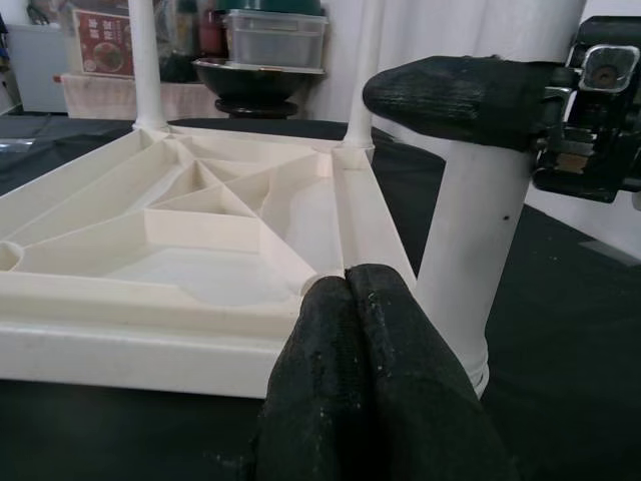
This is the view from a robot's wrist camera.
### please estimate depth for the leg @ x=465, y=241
0.167 metres

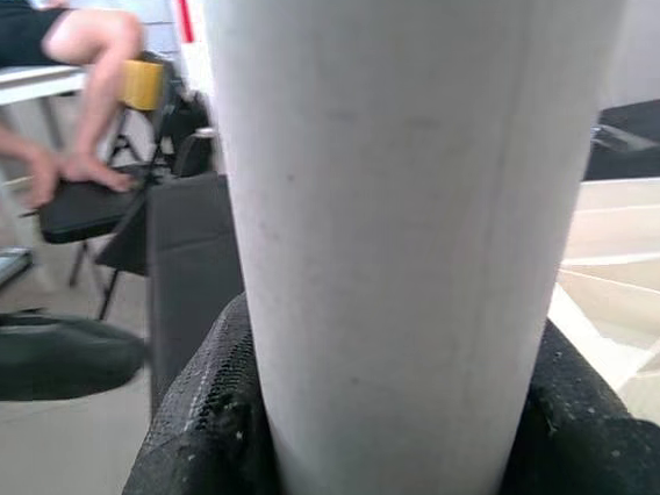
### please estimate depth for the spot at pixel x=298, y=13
0.042 metres

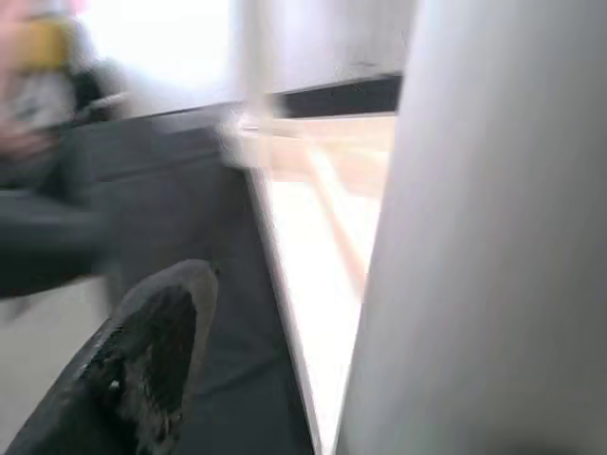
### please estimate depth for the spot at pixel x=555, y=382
0.050 metres

